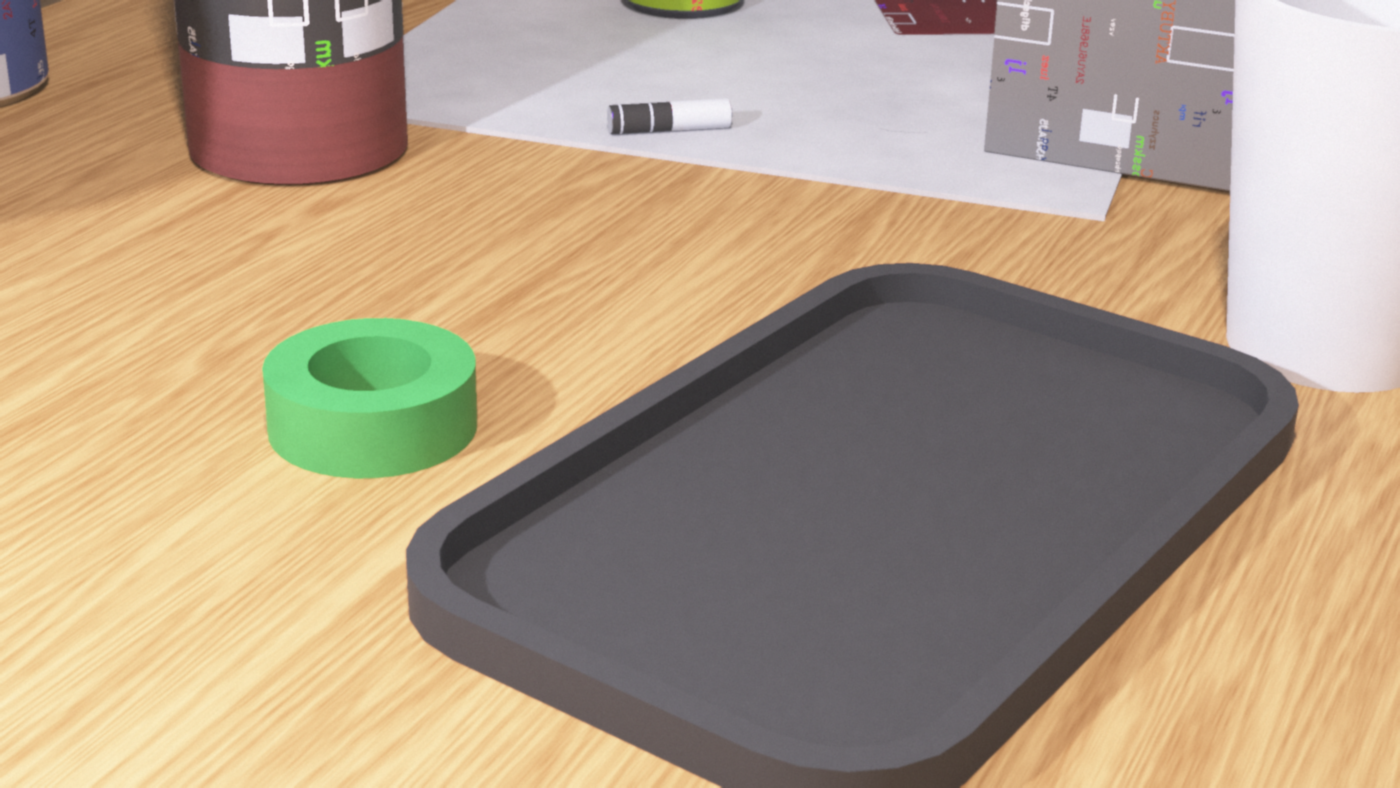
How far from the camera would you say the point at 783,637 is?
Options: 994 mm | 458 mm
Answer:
458 mm
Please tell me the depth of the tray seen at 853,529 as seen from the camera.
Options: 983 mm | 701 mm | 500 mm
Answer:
500 mm
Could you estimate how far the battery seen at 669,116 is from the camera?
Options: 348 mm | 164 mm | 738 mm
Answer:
738 mm
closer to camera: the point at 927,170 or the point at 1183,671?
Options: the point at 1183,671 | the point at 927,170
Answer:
the point at 1183,671
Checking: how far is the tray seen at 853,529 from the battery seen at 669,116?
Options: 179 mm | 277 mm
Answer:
277 mm
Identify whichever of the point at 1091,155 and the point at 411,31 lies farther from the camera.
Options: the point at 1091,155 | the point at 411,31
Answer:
the point at 411,31
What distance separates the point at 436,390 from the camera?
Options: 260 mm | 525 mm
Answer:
525 mm
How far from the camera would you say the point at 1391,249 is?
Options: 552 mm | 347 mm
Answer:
552 mm
